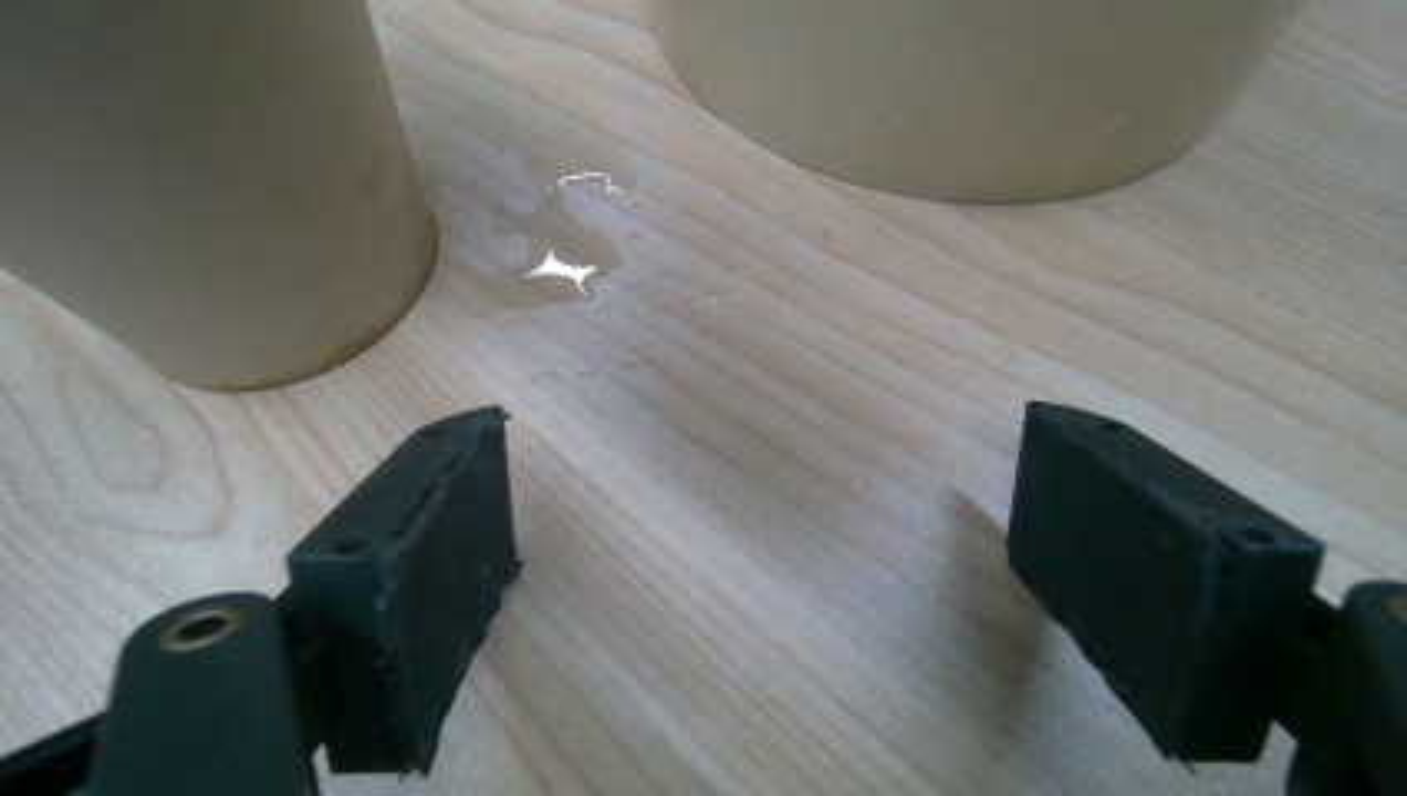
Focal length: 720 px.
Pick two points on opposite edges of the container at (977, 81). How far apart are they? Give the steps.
True size ≈ 10.3 cm
Edges: (701, 102), (1232, 102)
Size in the image = 1232 − 701 = 531 px
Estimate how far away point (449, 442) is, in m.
0.08
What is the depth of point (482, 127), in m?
0.15
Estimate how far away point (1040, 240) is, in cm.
13.4
